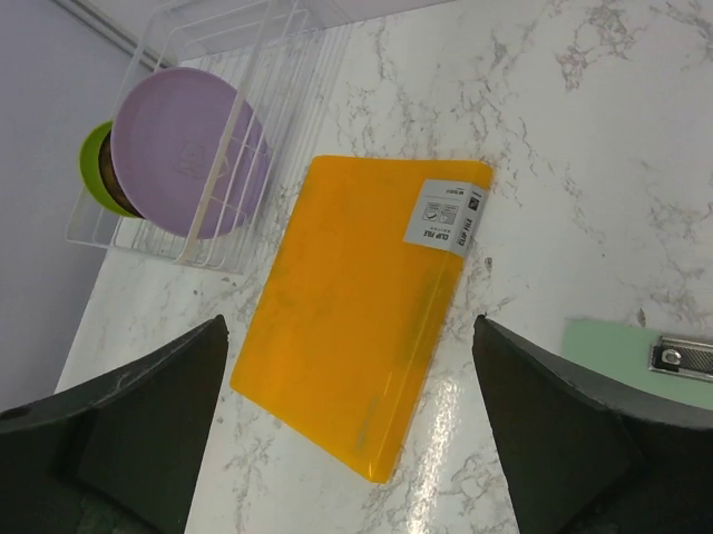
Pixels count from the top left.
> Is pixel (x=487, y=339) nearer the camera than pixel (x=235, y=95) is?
yes
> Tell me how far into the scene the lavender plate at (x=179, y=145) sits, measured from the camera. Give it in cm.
approximately 51.7 centimetres
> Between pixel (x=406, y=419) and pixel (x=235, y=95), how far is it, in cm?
approximately 43.3 centimetres
